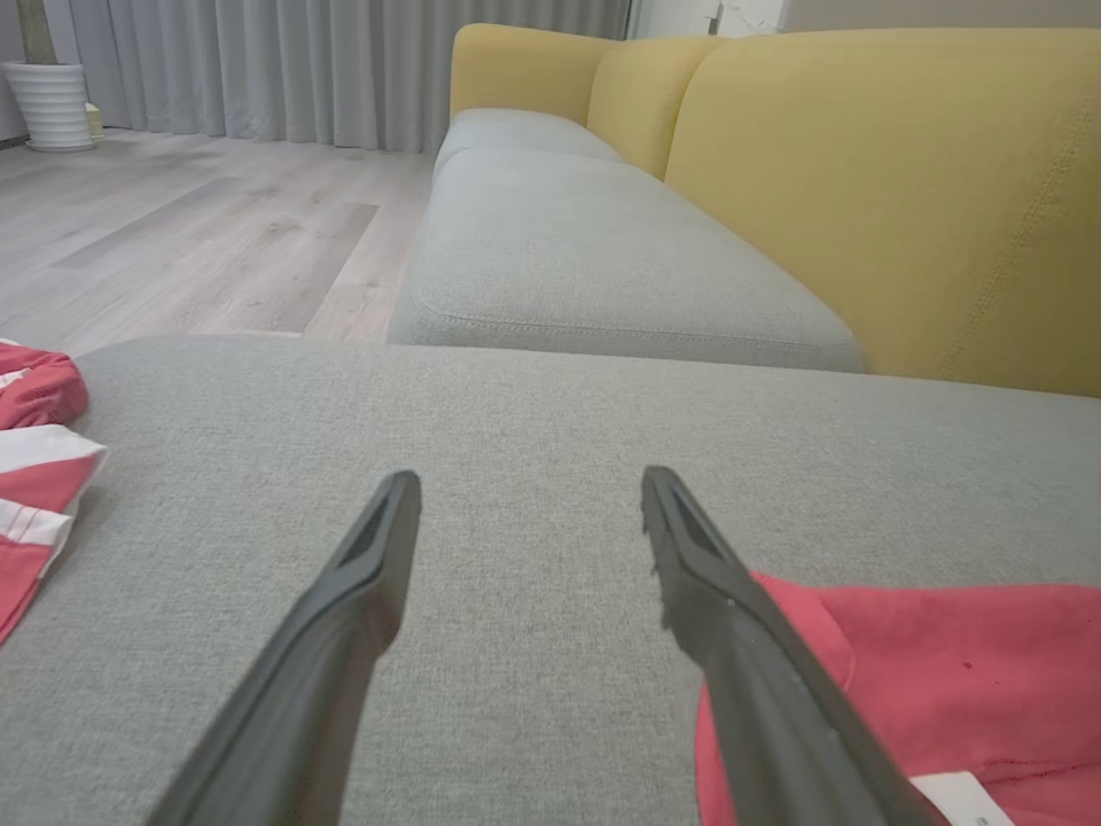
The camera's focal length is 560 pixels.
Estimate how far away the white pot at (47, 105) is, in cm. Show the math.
True span ≈ 29.4 cm
Opposite edges: (19, 110), (86, 100)
Span in the image = √((86 − 19)² + (110 − 100)²) = 68 px
Depth = focal length × true span / span in the image = 560 × 29.4 / 68 = 242.1 cm
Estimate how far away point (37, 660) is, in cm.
19.4
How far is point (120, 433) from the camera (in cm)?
31.0
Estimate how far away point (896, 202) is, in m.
0.68
